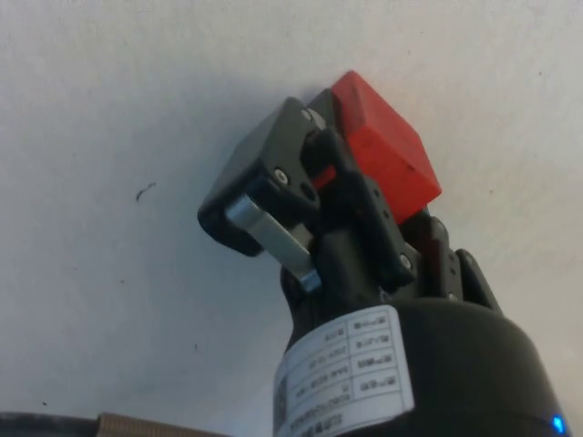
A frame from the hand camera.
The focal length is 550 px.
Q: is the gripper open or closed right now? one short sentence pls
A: It's partly open, with its fingers around a red block.
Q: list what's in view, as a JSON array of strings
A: ["black robot gripper", "red block", "white label with printed text", "dark cable with a brown sleeve", "small blue light"]
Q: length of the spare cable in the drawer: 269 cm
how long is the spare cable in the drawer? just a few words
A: 269 cm
Q: Report the depth value at the red cube @ [383, 155]. Answer in m.
A: Depth: 0.205m.
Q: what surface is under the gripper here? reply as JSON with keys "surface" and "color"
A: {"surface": "plain flat surface with a few small dark marks", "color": "white/light grey"}
Q: How far is the red cube @ [383, 155] away from the spot at [131, 344] in m?
A: About 0.234m.
Q: Say the depth of the spot at [554, 105]. Answer in m.
A: Roughly 0.259m from the viewpoint.
